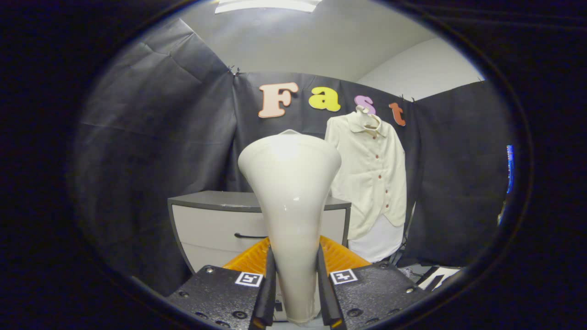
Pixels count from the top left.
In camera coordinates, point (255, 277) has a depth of 63 millimetres.
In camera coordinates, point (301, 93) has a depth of 918 millimetres.
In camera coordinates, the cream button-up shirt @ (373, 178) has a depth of 565 millimetres.
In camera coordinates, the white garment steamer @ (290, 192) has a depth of 110 millimetres.
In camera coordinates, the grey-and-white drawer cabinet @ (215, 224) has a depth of 332 millimetres.
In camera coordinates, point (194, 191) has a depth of 545 millimetres.
